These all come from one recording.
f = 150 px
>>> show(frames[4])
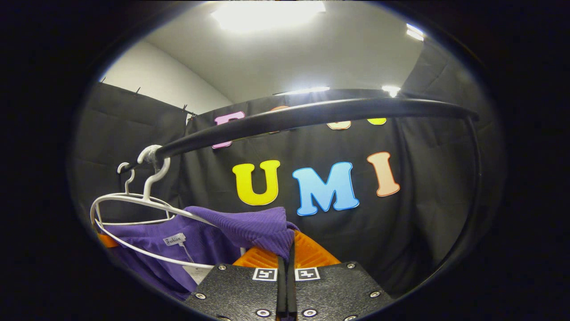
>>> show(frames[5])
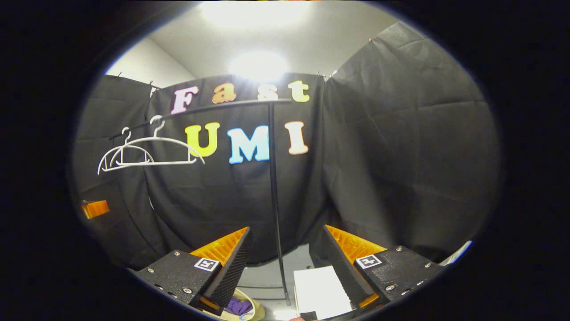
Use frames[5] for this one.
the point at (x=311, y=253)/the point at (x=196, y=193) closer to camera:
the point at (x=196, y=193)
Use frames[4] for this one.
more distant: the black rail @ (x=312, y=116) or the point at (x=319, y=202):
the point at (x=319, y=202)
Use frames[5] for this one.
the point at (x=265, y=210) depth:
112.8 cm
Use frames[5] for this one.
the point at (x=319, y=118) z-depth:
121.4 cm
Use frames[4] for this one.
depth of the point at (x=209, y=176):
96.1 cm
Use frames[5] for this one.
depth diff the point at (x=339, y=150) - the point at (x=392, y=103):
55.2 cm
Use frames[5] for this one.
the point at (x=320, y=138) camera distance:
121.0 cm
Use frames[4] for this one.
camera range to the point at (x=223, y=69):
183.2 cm
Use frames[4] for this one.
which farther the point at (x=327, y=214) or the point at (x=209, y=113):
the point at (x=209, y=113)
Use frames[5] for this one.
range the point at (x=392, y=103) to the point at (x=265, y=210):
120.0 cm
